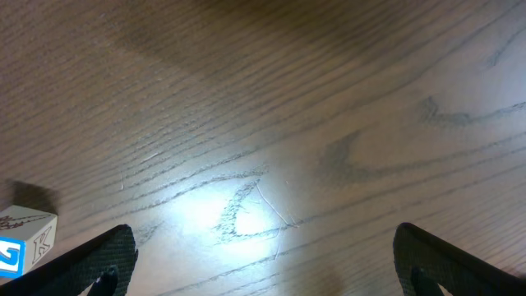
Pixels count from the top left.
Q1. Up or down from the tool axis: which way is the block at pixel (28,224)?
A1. It's down.

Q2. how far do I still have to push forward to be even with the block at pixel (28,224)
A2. 6.1 centimetres in the pointing direction.

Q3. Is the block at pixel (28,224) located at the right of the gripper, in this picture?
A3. No

